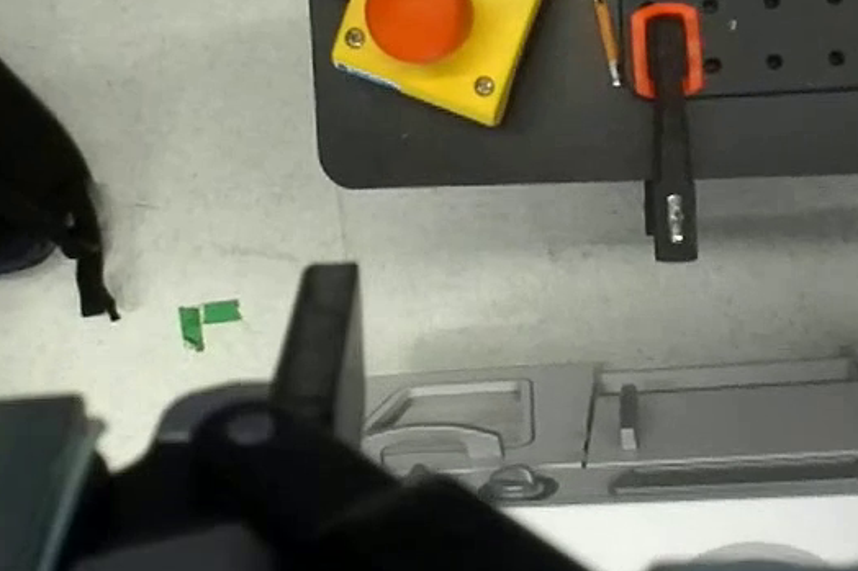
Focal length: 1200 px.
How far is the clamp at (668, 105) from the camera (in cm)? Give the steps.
Real size ~ 10.9 cm
Edge pixels: (664, 3), (676, 260)
Size in the image = sqrt((676 - 664)**2 + (260 - 3)**2) = 257 px
Depth = focal length * real size / size in the image = 1200 * 10.9 / 257 = 50.9 cm
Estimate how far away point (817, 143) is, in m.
0.53
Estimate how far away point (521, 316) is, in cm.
134.1
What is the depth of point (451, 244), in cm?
134.4
